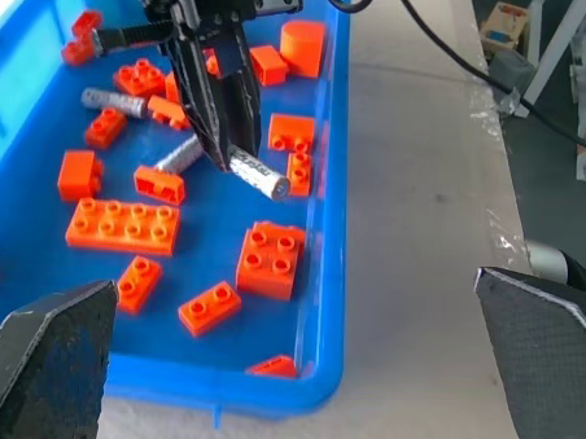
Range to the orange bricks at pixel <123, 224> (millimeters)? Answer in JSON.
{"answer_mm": 286}

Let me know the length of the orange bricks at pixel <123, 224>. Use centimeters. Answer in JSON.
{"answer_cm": 5.9}

